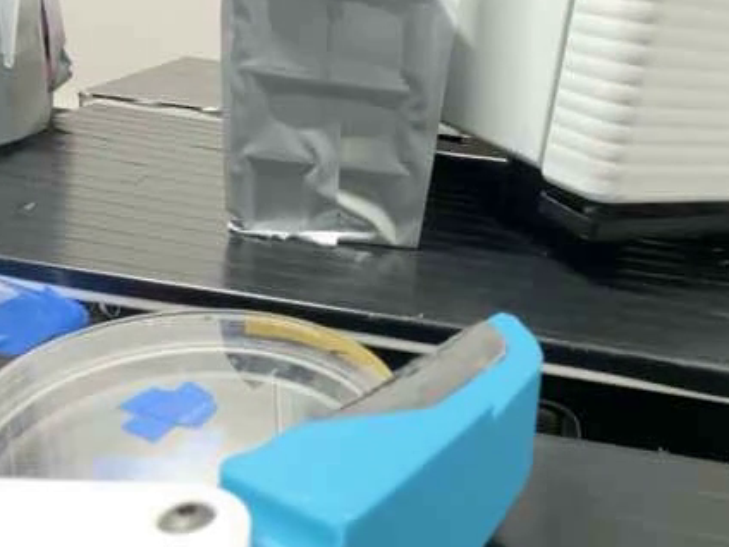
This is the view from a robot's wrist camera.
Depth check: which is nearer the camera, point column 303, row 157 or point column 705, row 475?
point column 705, row 475
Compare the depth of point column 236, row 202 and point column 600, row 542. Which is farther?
point column 236, row 202
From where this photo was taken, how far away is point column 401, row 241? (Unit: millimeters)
approx. 340 millimeters
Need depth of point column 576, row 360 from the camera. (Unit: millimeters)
approx. 269 millimeters
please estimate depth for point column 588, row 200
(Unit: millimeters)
approx. 307 millimeters
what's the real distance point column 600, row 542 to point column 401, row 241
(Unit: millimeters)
approx. 193 millimeters
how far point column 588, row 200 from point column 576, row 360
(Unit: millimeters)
approx. 75 millimeters
